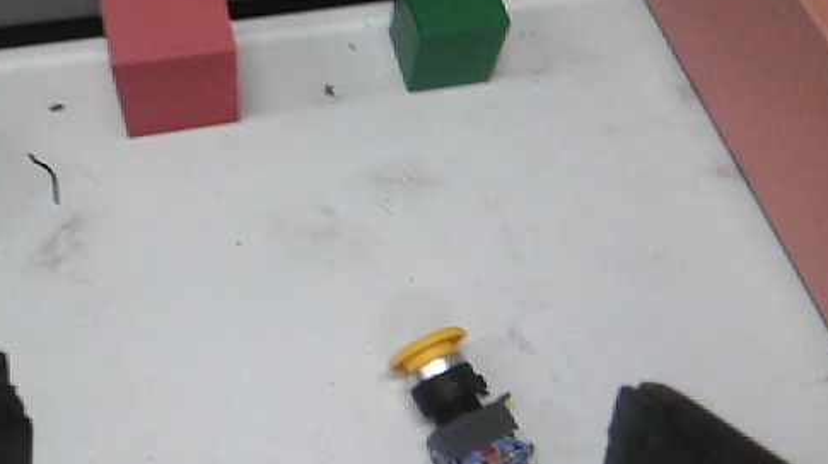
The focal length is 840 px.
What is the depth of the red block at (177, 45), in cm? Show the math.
Physical size ≈ 5.7 cm
Edges: (111, 56), (233, 37)
Size in the image = √((233 − 111)² + (56 − 37)²) = 123 px
Depth = focal length × physical size / size in the image = 840 × 5.7 / 123 = 38.9 cm
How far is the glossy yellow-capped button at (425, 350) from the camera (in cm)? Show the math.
Physical size ≈ 3.7 cm
Edges: (390, 366), (466, 332)
Size in the image = √((466 − 390)² + (366 − 332)²) = 83 px
Depth = focal length × physical size / size in the image = 840 × 3.7 / 83 = 37.4 cm
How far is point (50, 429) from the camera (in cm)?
36.4
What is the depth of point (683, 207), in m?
0.438
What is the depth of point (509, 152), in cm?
45.0
